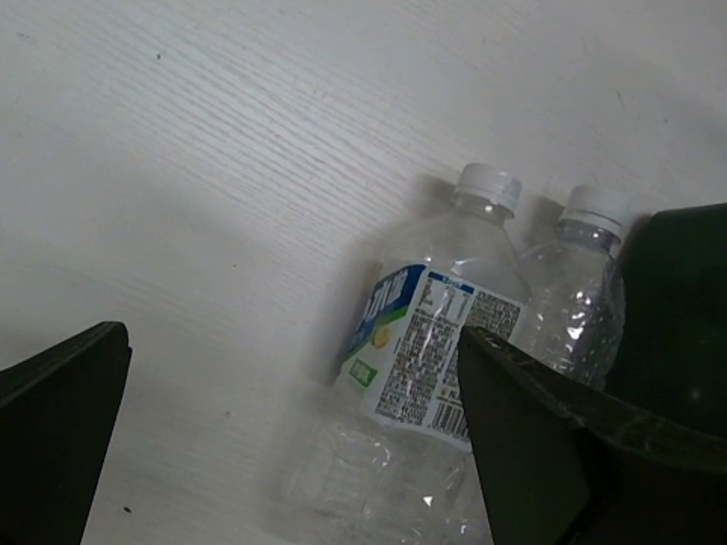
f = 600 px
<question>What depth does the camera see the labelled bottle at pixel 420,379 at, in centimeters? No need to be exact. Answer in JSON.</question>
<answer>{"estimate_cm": 26}</answer>
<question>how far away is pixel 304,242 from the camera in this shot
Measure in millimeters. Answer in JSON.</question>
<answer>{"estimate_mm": 302}</answer>
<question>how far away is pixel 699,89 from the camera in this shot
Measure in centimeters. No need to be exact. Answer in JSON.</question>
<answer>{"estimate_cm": 38}</answer>
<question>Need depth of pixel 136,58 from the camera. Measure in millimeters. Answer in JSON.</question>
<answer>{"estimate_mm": 268}</answer>
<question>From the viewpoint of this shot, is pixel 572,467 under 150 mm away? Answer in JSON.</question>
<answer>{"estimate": true}</answer>
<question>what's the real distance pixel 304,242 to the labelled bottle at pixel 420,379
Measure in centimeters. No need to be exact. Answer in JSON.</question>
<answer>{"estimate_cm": 9}</answer>
